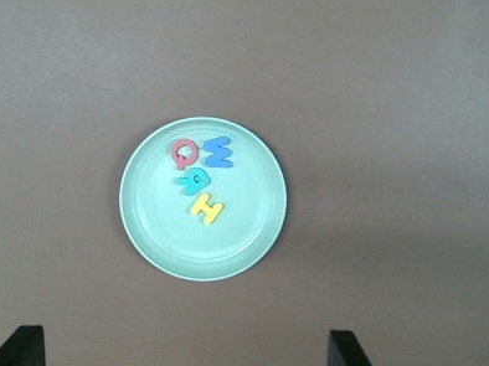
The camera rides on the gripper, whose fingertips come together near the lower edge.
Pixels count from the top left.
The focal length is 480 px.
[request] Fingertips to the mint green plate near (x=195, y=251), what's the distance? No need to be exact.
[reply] 0.44 m
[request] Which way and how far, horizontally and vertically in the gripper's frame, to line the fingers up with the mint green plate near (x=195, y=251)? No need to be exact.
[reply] left 0.02 m, then down 0.07 m
